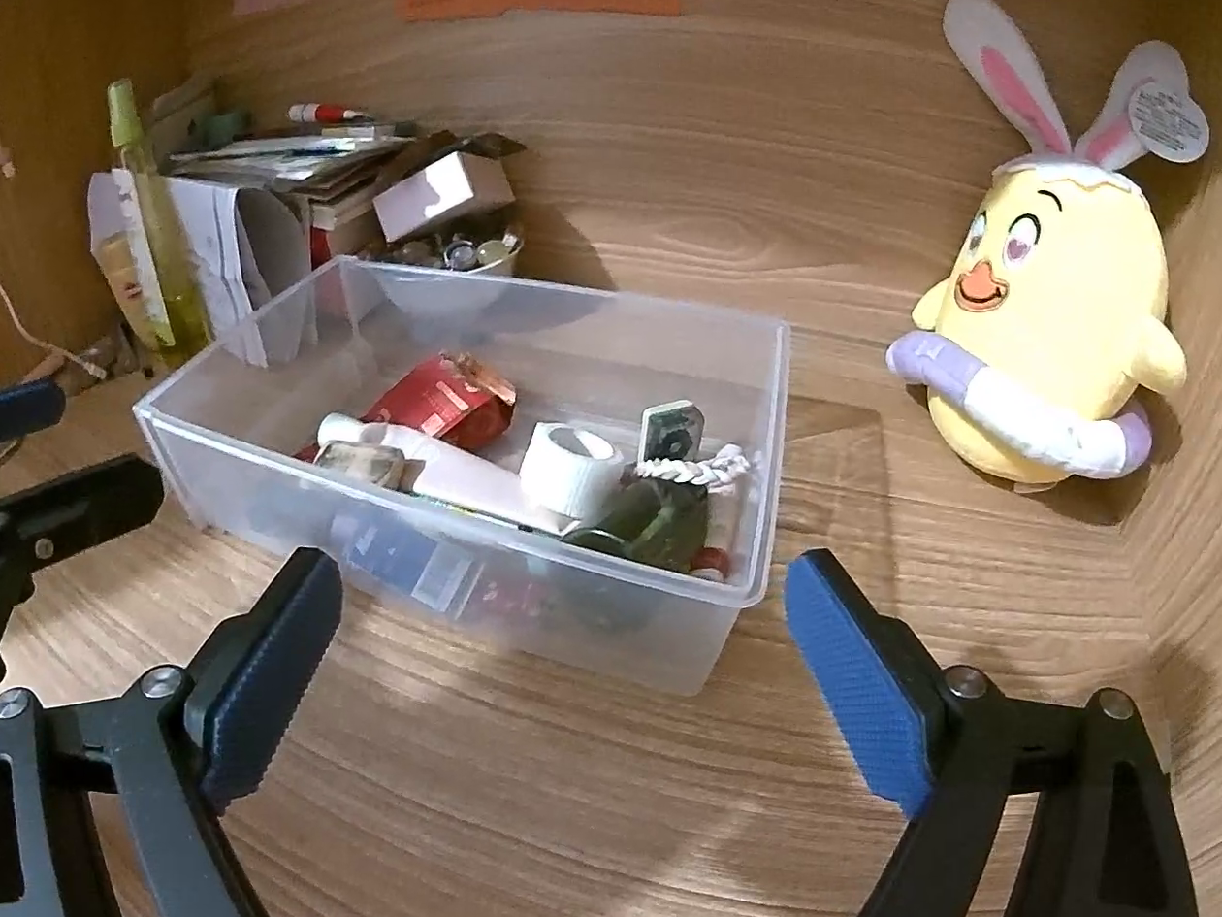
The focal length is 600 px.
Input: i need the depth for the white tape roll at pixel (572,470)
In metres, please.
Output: Roughly 0.230 metres.
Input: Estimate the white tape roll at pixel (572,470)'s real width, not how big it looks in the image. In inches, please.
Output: My estimate is 1.5 inches.
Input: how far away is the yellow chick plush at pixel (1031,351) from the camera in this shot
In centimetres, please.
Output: Around 21.0 centimetres.
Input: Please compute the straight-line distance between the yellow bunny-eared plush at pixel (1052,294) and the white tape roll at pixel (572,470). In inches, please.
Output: They're about 9.2 inches apart.
